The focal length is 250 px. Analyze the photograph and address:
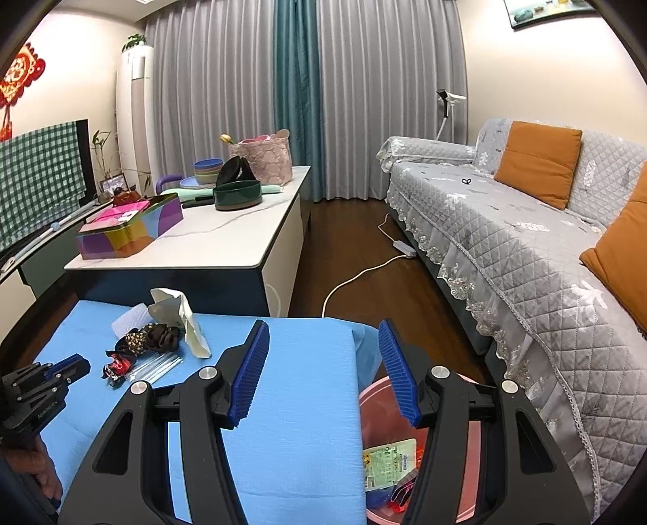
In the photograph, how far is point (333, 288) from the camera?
1.013 meters

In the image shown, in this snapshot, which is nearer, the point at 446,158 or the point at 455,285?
the point at 455,285

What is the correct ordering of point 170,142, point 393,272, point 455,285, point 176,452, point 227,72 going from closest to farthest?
point 176,452 → point 455,285 → point 393,272 → point 227,72 → point 170,142

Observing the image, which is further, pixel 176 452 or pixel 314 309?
pixel 314 309

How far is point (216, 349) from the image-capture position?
1.118 feet

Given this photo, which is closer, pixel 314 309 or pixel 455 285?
pixel 455 285

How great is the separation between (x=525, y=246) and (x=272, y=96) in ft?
6.871

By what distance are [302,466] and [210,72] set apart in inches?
101.18

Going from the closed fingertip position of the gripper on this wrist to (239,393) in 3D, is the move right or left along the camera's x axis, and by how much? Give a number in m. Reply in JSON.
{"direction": "left", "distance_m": 0.028}

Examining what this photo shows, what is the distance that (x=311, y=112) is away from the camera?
69.63 inches

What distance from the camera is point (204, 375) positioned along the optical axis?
0.071 m

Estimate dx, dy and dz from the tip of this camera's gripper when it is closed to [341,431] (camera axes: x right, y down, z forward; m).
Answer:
(0.019, 0.149, 0.102)

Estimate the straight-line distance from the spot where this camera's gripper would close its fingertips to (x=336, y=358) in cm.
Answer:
22.1

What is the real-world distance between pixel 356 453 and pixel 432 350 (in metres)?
0.576

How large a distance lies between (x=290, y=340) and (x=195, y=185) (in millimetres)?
762

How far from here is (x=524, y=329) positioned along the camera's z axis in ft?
1.249

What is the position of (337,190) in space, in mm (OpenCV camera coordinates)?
(123, -667, 2156)

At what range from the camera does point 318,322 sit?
1.298ft

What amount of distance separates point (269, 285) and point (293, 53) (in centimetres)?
210.2

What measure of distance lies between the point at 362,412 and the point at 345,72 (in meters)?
2.251

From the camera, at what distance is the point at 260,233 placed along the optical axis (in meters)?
0.470

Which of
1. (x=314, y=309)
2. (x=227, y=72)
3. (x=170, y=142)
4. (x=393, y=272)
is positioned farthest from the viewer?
(x=170, y=142)

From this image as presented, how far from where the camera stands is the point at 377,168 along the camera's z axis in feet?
6.673

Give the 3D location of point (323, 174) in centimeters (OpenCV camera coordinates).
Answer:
(0.0, -78.5, 205.6)

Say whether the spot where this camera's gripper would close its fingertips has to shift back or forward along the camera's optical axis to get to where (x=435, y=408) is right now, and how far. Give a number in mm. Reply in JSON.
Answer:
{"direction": "back", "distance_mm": 68}

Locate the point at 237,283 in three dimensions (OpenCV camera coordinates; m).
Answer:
(-0.136, 0.028, 0.378)

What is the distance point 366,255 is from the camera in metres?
1.256
